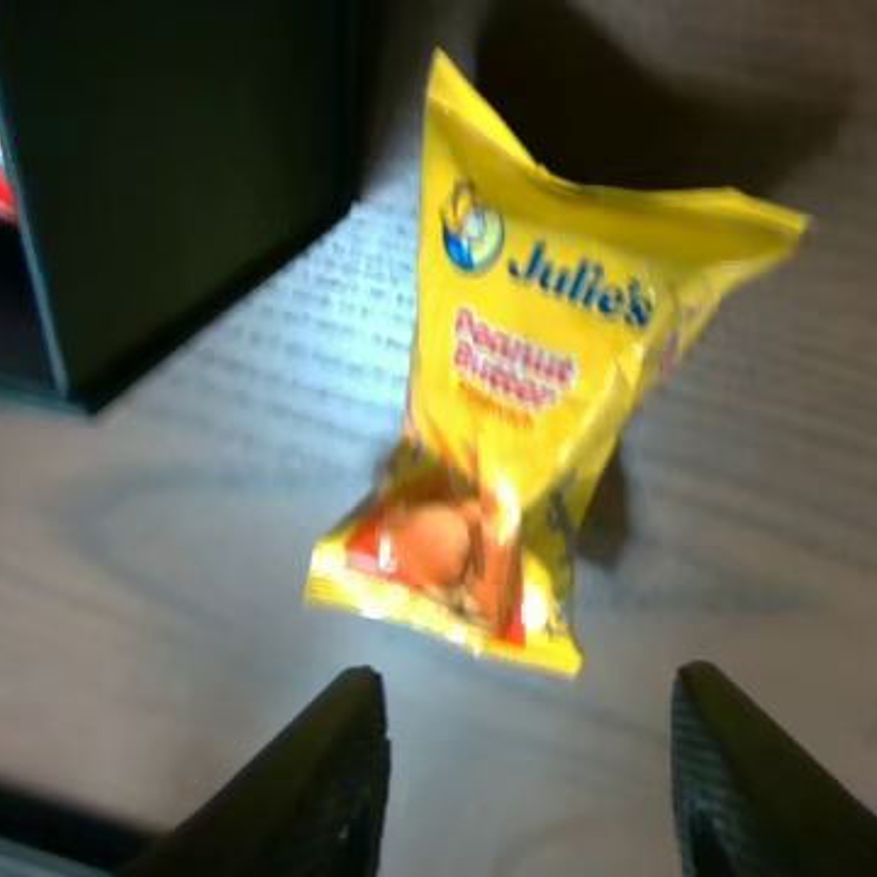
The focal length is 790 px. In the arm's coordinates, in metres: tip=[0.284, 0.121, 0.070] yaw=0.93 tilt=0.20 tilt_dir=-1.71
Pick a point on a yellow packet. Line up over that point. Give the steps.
Yellow packet: at (578, 276)
Going straight down, the gripper lands at: (574, 480)
Gap right in the picture ≈ -0.001 m
Gap up in the picture ≈ 0.037 m
Picture right, in the arm's axes = (cos(yaw), sin(yaw)) = (cos(0.93), sin(0.93)) = (0.598, 0.802)
Picture up, in the arm's axes = (-sin(yaw), cos(yaw)) = (-0.802, 0.598)
Move = gap right × picture right + gap up × picture up = -0.001 × (0.598, 0.802) + 0.037 × (-0.802, 0.598) = (-0.030, 0.021) m
Target = tip + move = (0.284, 0.121) + (-0.030, 0.021) = (0.254, 0.142) m
Distance to move = √((-0.030)² + 0.021²) = 0.037 m
Lined up to begin with (within 0.02 m)? 0.037 ≥ 0.02, so no
